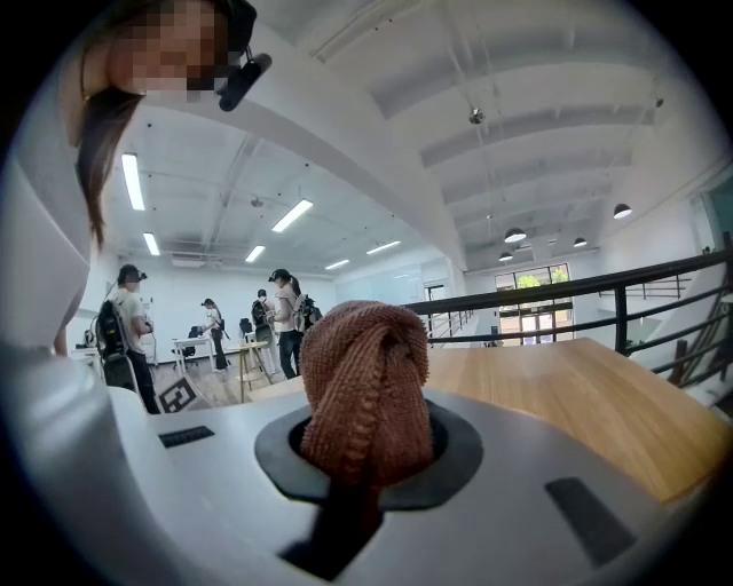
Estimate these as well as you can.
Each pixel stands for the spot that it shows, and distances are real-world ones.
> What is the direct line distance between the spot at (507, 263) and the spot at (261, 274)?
Around 1026.2 cm.
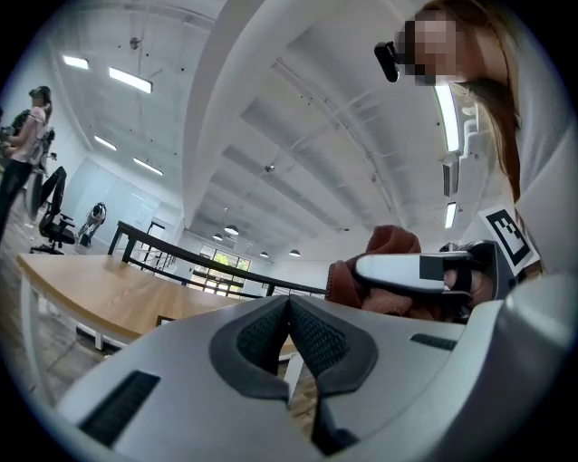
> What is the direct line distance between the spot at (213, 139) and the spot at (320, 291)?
Around 308.6 cm.
